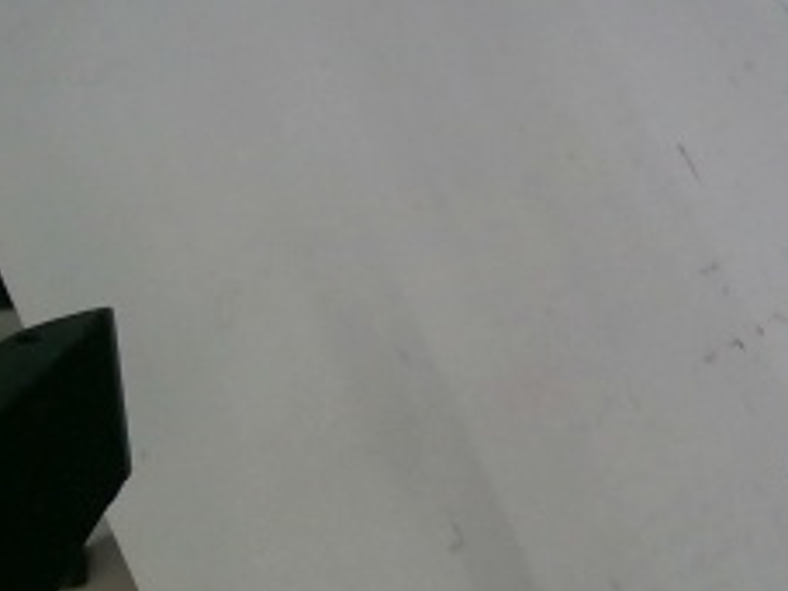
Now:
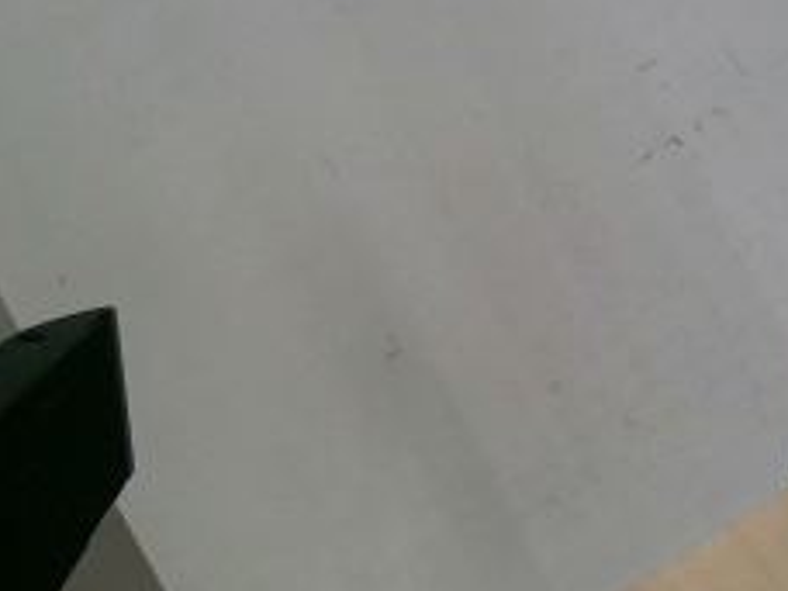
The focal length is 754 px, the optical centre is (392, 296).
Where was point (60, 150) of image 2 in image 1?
[151, 324]
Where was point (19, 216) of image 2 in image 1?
hidden
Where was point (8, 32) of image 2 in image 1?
[112, 212]
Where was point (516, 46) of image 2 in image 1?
[585, 246]
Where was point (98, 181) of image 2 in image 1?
[184, 356]
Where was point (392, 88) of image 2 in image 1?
[466, 280]
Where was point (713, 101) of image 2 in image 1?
[775, 306]
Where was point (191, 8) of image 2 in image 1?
[282, 198]
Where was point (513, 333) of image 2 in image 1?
[575, 527]
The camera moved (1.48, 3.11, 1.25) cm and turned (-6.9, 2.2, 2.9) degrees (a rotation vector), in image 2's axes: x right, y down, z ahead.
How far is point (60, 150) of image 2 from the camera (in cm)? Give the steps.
Match in image 1: (151, 324)
Lens distortion: small
Corrected for the turn = (151, 324) rotated by (6.9, -2.2, -2.9) degrees = (118, 246)
Disparity in y = 246 − 150 = 96 px
Pixels from centre = 246 − 296 = -50 px
Depth = (focal length × move down − pixels from centre × move ahead) / disparity = (754 × 3.11 − (-50) × 1.25) / 96 = (2344.94 − (-62.5)) / 96 = 2407.44 / 96 = 25.1 cm
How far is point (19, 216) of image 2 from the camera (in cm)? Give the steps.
Match in image 1: hidden, so can't triangulate
Estimated depth ≈ 24.4 cm
